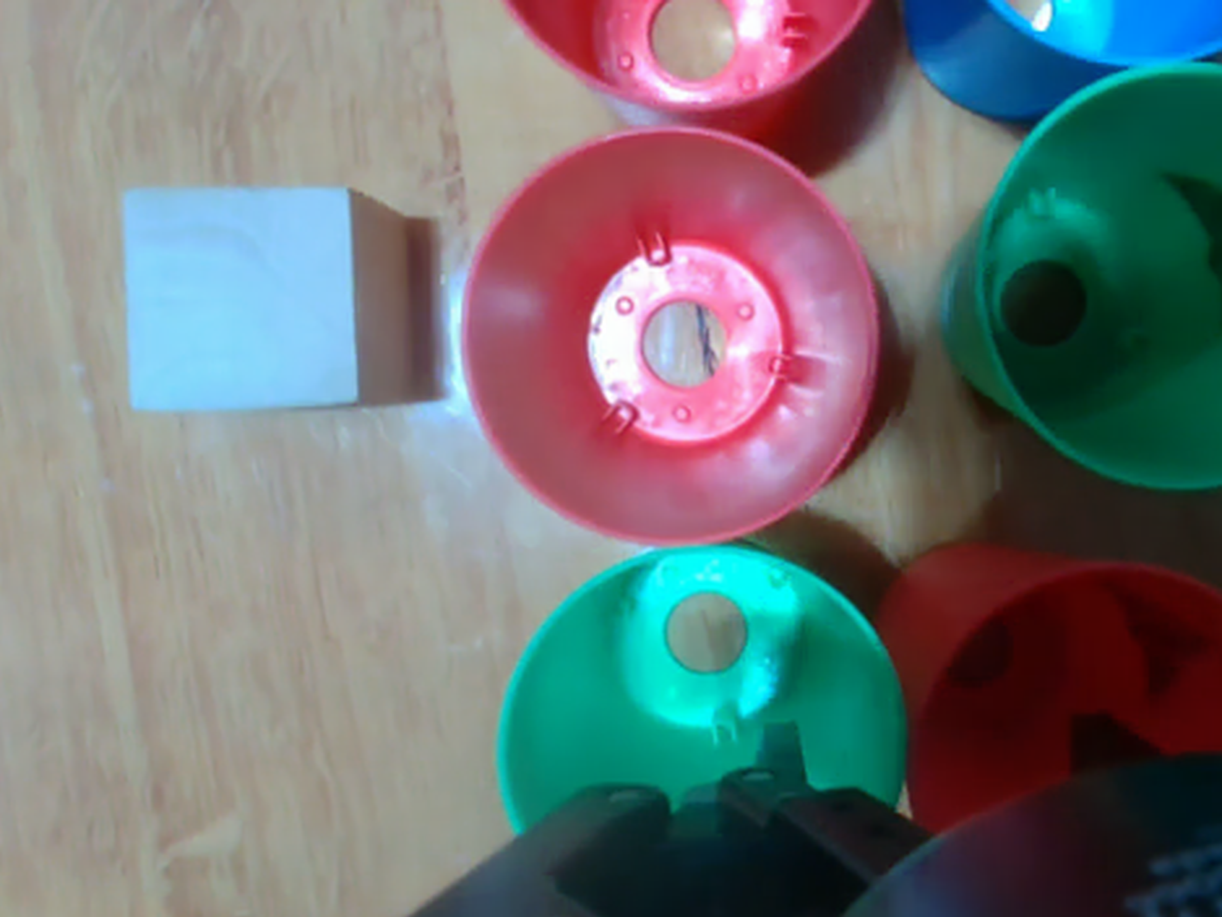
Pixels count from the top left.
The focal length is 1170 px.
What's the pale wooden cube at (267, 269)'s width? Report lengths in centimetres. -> around 6.2 cm
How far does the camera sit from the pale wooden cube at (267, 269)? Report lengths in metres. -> around 0.252 m
